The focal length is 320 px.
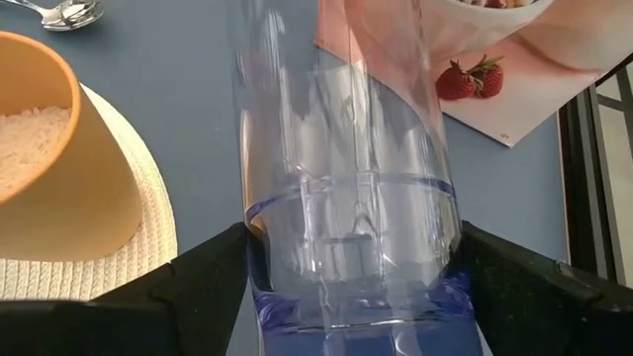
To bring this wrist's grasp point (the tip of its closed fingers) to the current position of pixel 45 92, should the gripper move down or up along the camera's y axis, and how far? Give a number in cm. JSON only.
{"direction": "up", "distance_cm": 5.6}

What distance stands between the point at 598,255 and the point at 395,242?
8.50 inches

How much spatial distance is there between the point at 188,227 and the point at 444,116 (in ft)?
0.72

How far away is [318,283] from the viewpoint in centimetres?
8.6

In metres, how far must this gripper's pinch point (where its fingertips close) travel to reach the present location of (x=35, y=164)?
0.13

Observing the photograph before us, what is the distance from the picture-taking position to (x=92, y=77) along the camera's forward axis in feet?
0.79

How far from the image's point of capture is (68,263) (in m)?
0.18

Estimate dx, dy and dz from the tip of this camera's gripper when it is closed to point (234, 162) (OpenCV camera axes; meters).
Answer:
(-0.070, -0.031, 0.117)

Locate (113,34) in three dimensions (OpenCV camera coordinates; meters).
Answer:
(-0.170, -0.121, 0.262)

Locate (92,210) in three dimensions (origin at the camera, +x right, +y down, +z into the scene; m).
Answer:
(-0.095, 0.012, 0.133)

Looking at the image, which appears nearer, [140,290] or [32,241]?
[140,290]

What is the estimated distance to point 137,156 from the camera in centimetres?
21.4

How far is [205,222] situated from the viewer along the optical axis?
0.671ft

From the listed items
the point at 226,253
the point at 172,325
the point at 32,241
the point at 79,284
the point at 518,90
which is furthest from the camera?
the point at 518,90

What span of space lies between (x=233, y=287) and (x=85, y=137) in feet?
0.26

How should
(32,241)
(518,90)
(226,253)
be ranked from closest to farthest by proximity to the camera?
(226,253) < (32,241) < (518,90)

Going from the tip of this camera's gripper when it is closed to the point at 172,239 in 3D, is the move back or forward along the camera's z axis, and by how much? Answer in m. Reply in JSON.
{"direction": "forward", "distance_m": 0.083}

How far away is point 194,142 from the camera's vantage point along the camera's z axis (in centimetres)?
22.9

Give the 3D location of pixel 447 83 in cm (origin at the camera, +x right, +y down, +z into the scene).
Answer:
(9.9, -7.6, 25.0)

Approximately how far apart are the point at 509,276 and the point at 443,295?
0.02 meters

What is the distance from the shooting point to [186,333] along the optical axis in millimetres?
65

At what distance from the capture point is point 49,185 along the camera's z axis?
10.3cm

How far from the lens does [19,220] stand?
0.336 ft

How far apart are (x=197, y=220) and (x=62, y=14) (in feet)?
0.67

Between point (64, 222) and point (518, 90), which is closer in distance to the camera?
point (64, 222)

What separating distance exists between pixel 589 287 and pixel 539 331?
1.4 centimetres

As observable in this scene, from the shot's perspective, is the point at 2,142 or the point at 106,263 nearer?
the point at 2,142
